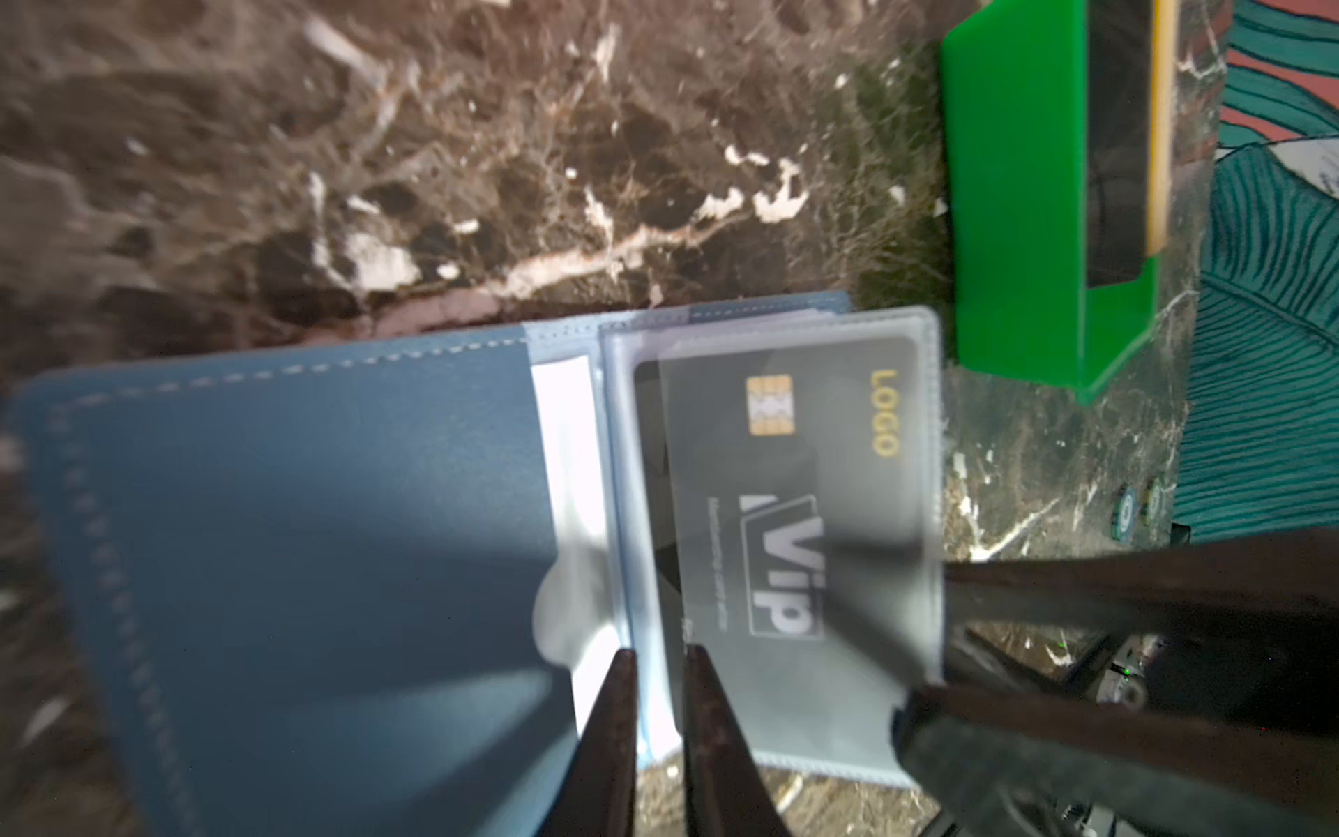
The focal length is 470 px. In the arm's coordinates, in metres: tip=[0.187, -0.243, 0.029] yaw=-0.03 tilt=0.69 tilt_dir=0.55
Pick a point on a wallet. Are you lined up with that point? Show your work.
Wallet: pixel (290, 543)
Where the gripper would land, going straight down: (615, 640)
Offset right in the picture ≈ -0.055 m
Offset up in the picture ≈ 0.036 m
Picture right, in the arm's axes = (cos(yaw), sin(yaw)) = (cos(-0.03), sin(-0.03)) = (1.000, -0.030)
Picture up, in the arm's axes = (-sin(yaw), cos(yaw)) = (0.030, 1.000)
Move = offset right · picture right + offset up · picture up = -0.055 · (1.000, -0.030) + 0.036 · (0.030, 1.000) = (-0.054, 0.038) m
Target = tip + move = (0.187, -0.243) + (-0.054, 0.038) = (0.133, -0.205) m
Distance to move = √((-0.054)² + 0.038²) = 0.066 m
Lined up (within 0.02 m)? 0.066 ≥ 0.02, so no
